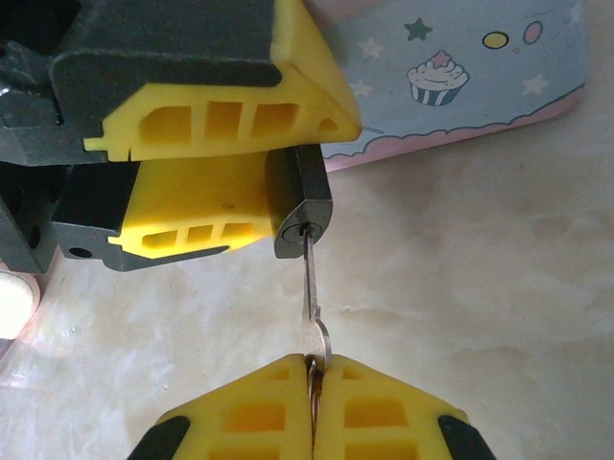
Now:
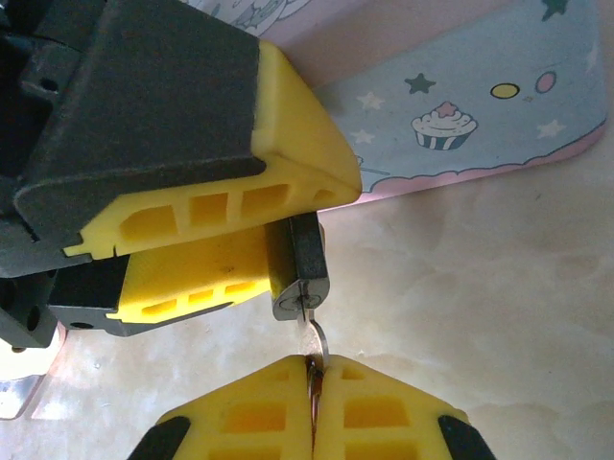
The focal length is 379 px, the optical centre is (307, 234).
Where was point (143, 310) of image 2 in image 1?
[143, 240]
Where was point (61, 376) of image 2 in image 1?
[32, 342]
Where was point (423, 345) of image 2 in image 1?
[407, 299]
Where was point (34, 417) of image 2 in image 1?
[0, 382]
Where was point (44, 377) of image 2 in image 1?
[13, 342]
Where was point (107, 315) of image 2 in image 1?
[109, 239]
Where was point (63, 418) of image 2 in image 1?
[32, 382]
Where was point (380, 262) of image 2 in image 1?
[370, 225]
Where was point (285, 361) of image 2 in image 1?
on the gripper
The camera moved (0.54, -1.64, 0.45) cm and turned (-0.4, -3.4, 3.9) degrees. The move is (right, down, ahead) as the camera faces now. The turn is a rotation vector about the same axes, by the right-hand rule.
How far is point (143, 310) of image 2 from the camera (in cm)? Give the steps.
In image 1: (143, 240)
Lens distortion: small
With the camera's turn undone = (143, 240) rotated by (0.4, 3.4, -3.9) degrees = (170, 247)
Shift in y = 247 - 310 = -63 px
Pixels from centre = 247 - 234 = 13 px
Depth = (focal length * move down - pixels from centre * move ahead) / shift = (379 * (-1.64) - 13 * 0.45) / (-63) = (-621.56 - 5.85) / (-63) = -627.41 / (-63) = 10.0 cm
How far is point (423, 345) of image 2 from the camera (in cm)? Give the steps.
In image 1: (407, 299)
Lens distortion: small
With the camera's turn undone = (407, 299) rotated by (0.4, 3.4, -3.9) degrees = (436, 290)
Shift in y = 290 - 345 = -55 px
Pixels from centre = 290 - 234 = 56 px
Depth = (focal length * move down - pixels from centre * move ahead) / shift = (379 * (-1.64) - 56 * 0.45) / (-55) = (-621.56 - 25.2) / (-55) = -646.76 / (-55) = 11.8 cm
